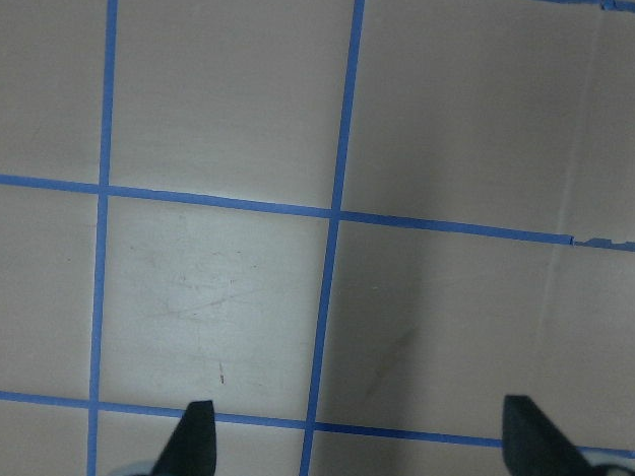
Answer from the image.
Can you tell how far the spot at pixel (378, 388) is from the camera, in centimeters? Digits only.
51.9
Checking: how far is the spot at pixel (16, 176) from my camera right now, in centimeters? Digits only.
47.9
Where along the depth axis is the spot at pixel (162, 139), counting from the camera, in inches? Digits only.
18.8
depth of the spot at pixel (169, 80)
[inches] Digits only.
18.4
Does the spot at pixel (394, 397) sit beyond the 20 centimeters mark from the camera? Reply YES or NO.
YES
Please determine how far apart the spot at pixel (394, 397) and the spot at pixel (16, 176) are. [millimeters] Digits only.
461
